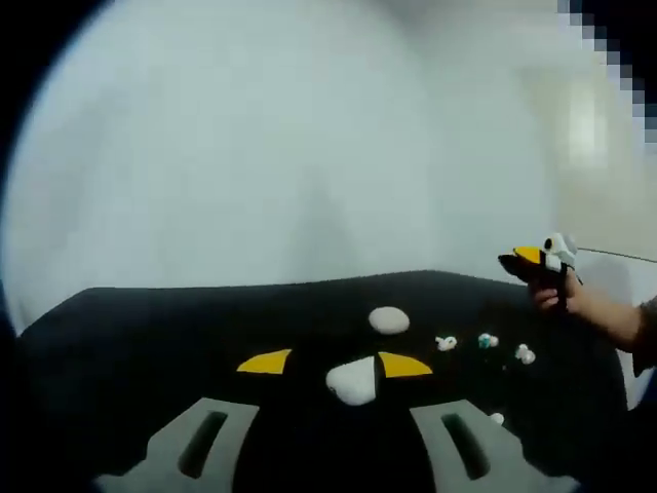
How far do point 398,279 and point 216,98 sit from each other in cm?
70.8

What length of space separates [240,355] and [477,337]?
0.289m

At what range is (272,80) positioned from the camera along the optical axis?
433 mm

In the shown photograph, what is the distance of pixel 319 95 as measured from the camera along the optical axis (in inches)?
20.04

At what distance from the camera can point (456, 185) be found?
2.368 feet

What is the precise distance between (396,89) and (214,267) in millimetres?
880

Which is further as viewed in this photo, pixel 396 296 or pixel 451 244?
pixel 451 244

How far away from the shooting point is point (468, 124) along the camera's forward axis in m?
0.624

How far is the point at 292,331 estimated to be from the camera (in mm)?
260

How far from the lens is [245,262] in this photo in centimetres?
47.6

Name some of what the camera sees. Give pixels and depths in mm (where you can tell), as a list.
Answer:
- white case [354, 379]: 146 mm
- black bench [154, 329]

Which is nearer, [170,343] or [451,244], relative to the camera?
[170,343]

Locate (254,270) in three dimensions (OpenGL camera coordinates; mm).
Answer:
(-193, -40, -488)

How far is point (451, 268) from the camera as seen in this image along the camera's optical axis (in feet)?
2.538

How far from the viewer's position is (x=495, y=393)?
11.8 cm

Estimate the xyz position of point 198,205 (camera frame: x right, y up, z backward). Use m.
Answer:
(-0.302, 0.105, -0.402)

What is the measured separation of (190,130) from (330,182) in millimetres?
391

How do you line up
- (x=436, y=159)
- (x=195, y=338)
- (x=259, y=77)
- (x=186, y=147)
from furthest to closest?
(x=436, y=159), (x=259, y=77), (x=186, y=147), (x=195, y=338)
